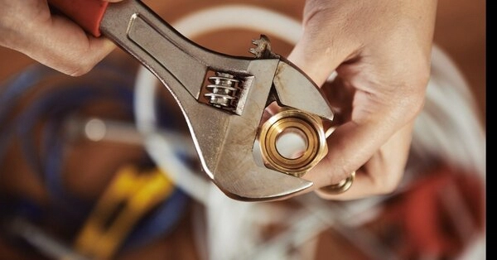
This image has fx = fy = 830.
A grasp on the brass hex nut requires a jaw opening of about 2.7 cm.
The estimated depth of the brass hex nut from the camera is 34.3 cm.
